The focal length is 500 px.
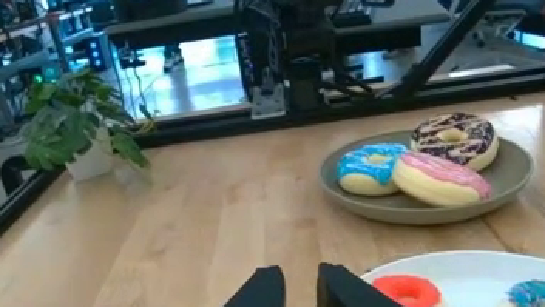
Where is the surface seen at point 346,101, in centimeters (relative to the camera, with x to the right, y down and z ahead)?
(11.7, -8.3, 81.7)

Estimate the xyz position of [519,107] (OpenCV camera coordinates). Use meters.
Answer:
(0.339, -0.063, 0.709)

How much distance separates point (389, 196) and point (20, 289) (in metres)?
0.373

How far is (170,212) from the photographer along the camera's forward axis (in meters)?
0.572

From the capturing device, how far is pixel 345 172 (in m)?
0.511

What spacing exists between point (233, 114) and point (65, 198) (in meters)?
0.306

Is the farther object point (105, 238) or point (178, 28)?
point (178, 28)

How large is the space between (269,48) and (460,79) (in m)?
0.314

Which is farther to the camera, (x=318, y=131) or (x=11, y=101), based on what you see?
(x=11, y=101)

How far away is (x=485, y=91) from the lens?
0.767 metres

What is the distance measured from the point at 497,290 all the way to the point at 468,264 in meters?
0.027

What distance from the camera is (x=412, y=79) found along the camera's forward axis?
791mm

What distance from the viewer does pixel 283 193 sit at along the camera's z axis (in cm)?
56.8

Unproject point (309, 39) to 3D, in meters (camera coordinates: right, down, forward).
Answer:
(0.051, -0.159, 0.719)

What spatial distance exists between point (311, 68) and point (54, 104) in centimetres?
36.5

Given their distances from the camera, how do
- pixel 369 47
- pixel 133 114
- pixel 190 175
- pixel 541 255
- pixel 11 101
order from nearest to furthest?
pixel 541 255 → pixel 190 175 → pixel 133 114 → pixel 369 47 → pixel 11 101

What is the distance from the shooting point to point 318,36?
719 millimetres

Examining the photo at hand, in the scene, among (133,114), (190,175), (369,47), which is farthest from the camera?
(369,47)

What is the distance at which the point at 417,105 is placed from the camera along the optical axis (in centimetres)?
77.6

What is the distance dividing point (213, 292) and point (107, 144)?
13.75 inches

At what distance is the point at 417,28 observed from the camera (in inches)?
47.94

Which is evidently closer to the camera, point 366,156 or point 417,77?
point 366,156

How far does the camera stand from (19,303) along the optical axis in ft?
1.448
